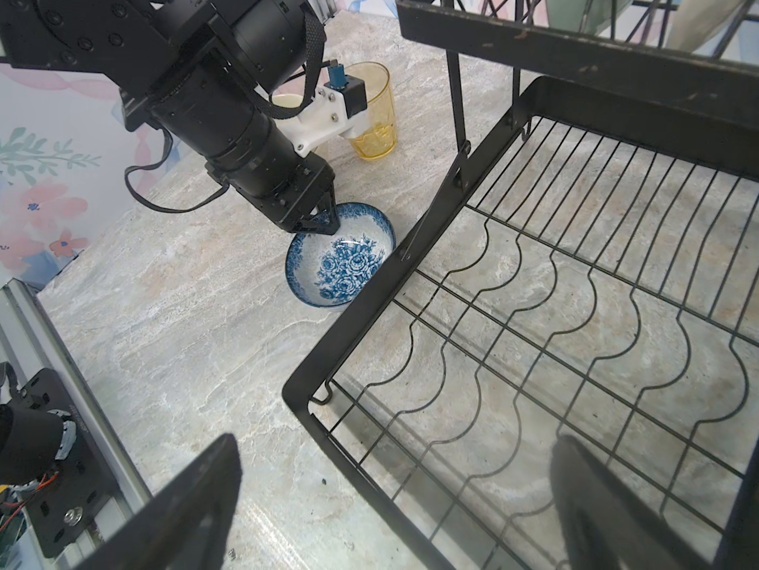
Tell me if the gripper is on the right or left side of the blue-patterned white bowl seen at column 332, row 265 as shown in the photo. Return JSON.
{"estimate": "right"}

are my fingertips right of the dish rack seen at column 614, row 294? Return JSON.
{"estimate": false}

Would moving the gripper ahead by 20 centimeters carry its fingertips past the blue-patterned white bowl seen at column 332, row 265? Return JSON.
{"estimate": false}

